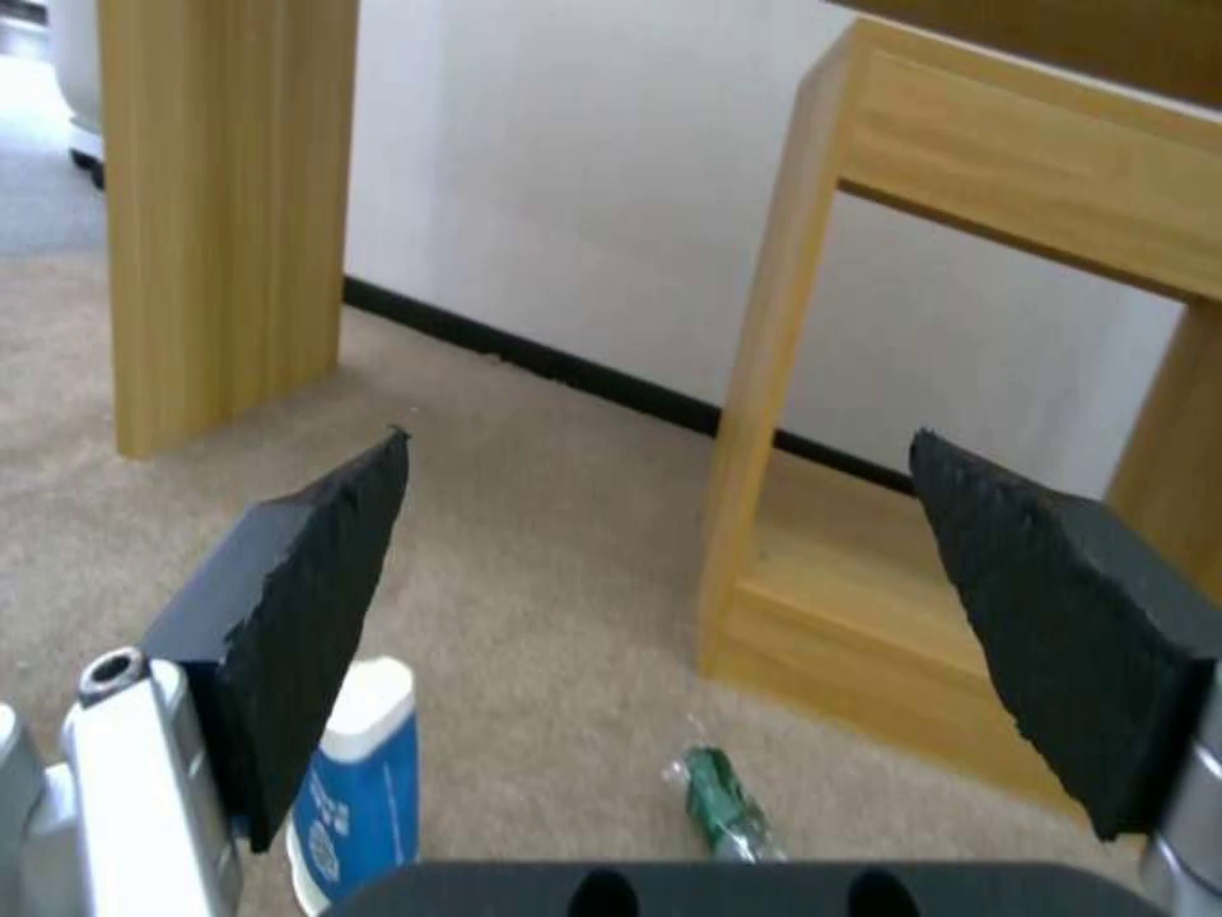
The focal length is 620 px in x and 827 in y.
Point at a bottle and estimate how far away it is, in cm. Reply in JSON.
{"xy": [721, 804], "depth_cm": 46.9}
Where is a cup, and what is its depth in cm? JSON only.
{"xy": [355, 776], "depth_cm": 35.6}
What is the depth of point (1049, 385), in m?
1.13
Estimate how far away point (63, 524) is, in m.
0.62
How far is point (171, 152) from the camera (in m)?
0.71
